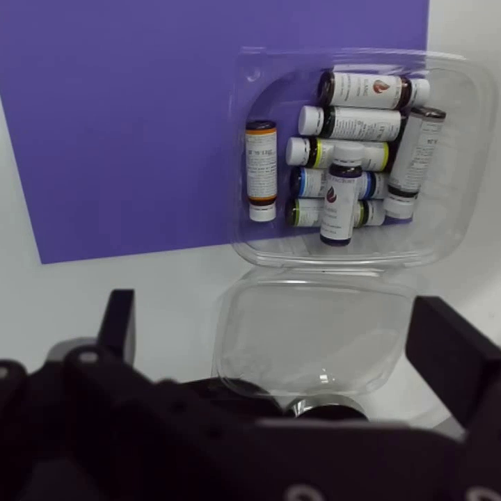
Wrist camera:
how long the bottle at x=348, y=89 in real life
0.081 metres
